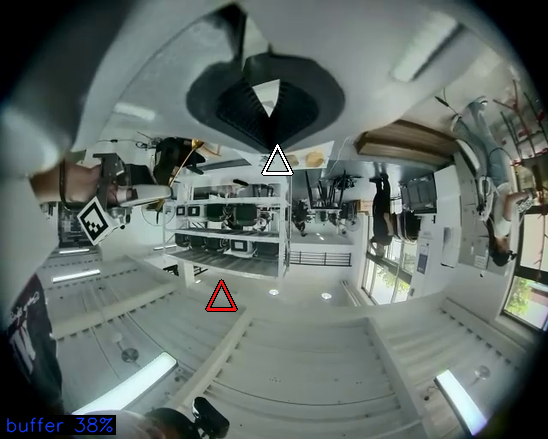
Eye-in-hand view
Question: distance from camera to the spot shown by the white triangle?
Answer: approx. 0.91 m

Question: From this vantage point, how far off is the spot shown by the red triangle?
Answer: approx. 2.05 m

